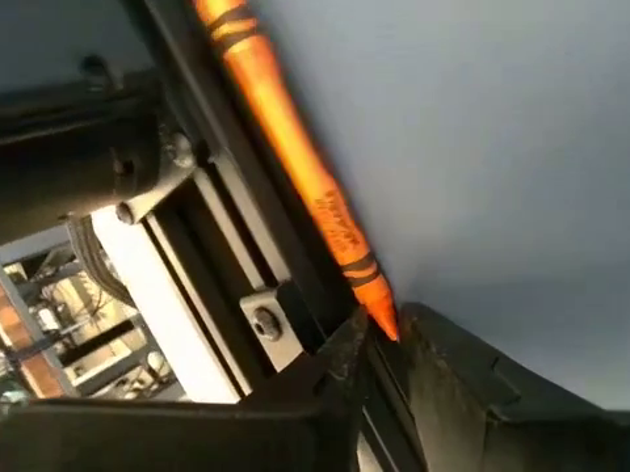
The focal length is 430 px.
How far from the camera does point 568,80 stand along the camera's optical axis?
0.179 feet

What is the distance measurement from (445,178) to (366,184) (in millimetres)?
18

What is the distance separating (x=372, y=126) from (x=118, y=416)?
0.212 feet

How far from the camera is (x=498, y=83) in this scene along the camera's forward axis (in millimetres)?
61

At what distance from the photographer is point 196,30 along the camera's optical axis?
9.2 centimetres

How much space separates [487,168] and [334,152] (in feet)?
0.110

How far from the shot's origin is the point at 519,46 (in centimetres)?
5.7

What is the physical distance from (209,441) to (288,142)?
65 mm

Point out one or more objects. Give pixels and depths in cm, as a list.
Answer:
- orange crayon [294,156]: 9.0 cm
- black rail [242,249]: 10.2 cm

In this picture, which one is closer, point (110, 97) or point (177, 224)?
point (110, 97)

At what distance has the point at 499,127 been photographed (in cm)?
6.3

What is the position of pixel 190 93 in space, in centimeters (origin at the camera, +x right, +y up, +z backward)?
(-2.6, 3.0, -9.0)

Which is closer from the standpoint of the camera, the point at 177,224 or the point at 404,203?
the point at 404,203

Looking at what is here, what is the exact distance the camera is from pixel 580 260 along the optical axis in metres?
0.063

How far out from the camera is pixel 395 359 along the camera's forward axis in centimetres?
9.8

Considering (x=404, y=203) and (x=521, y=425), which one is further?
(x=404, y=203)

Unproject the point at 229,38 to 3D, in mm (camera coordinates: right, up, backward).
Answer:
(-18, 41, -89)

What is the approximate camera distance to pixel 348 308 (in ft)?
0.318
